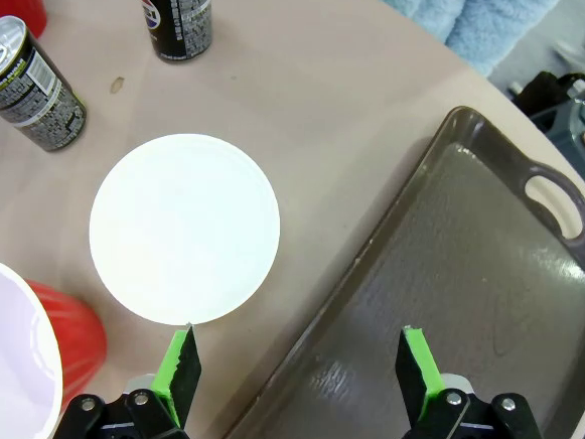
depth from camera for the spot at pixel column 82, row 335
Close to 7.0 in.
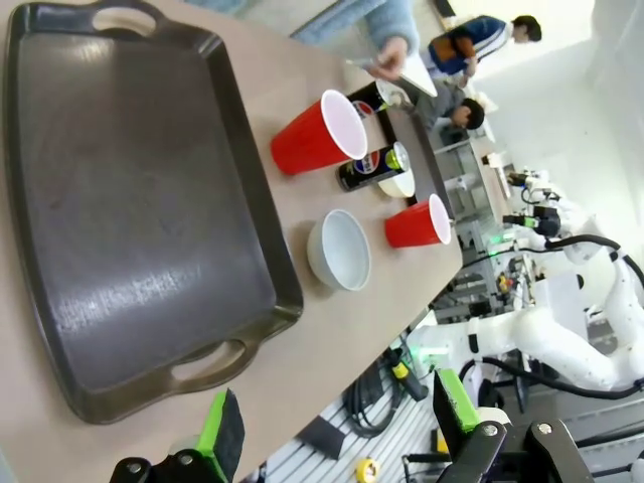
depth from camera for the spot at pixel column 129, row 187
Close to 11.7 in.
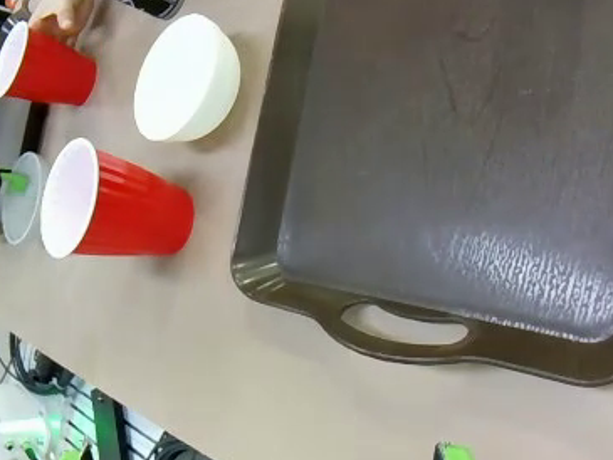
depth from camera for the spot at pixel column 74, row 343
Close to 25.1 in.
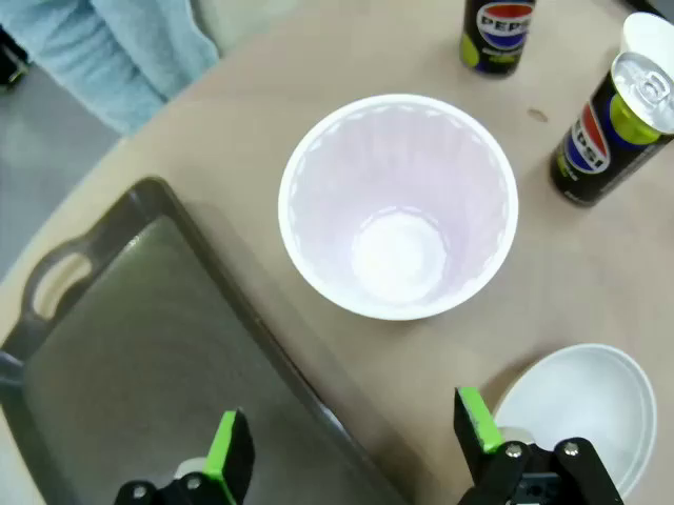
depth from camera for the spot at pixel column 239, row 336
Close to 9.8 in.
